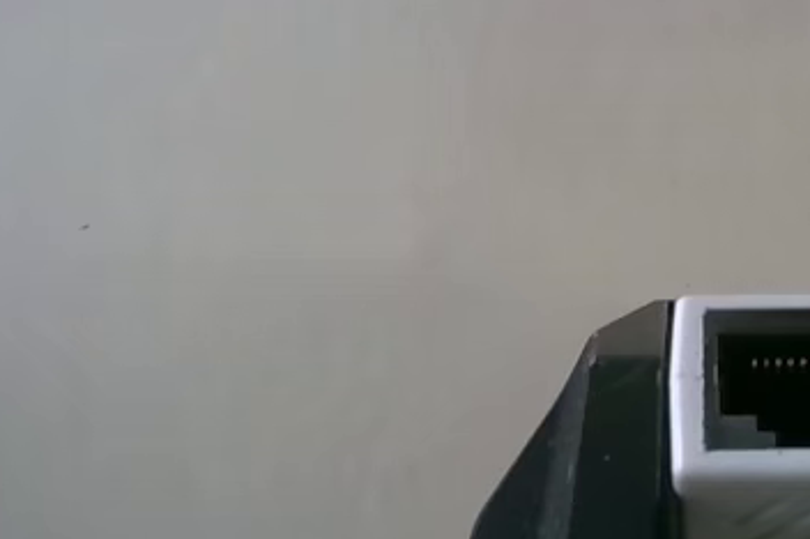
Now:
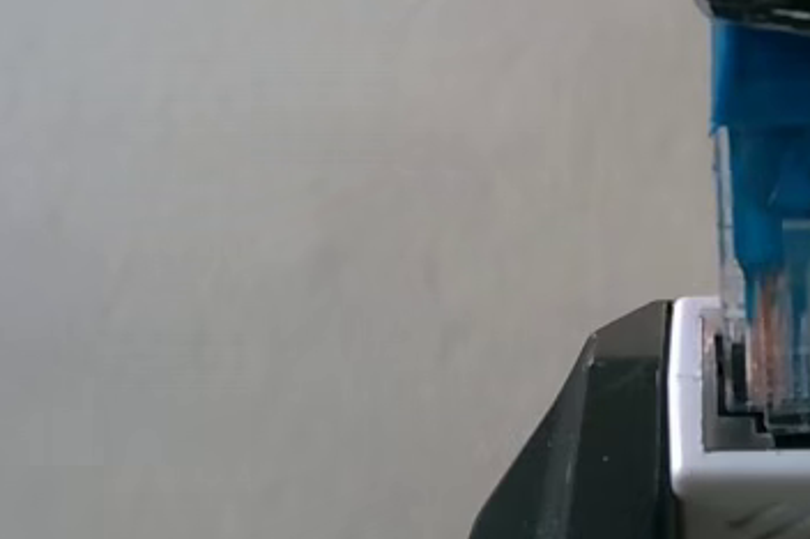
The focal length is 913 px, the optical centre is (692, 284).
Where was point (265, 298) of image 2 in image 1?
[373, 291]
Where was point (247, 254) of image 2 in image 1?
[353, 249]
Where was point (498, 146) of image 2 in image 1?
[603, 146]
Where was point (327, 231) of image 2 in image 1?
[435, 227]
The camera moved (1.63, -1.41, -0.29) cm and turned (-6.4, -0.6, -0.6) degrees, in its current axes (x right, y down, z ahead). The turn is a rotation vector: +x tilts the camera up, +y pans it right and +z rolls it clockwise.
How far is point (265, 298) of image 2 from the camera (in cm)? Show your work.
Same point in image 1: (373, 291)
Lens distortion: small
Corrected for the turn = (373, 291) rotated by (6.4, 0.6, 0.6) degrees = (382, 186)
Disparity in x = 382 - 265 = 117 px
Pixels from centre = 382 - 692 = -310 px
Depth = (focal length · move right - pixels from centre · move ahead) / disparity = (913 · 1.63 - (-310) · (-0.29)) / 117 = (1488.19 - 89.9) / 117 = 1398.29 / 117 = 12.0 cm
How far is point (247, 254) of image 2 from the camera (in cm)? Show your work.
Same point in image 1: (353, 249)
Lens distortion: small
Corrected for the turn = (353, 249) rotated by (6.4, 0.6, 0.6) degrees = (361, 143)
Disparity in x = 361 - 247 = 114 px
Pixels from centre = 361 - 692 = -331 px
Depth = (focal length · move right - pixels from centre · move ahead) / disparity = (913 · 1.63 - (-331) · (-0.29)) / 114 = (1488.19 - 95.99) / 114 = 1392.2 / 114 = 12.2 cm
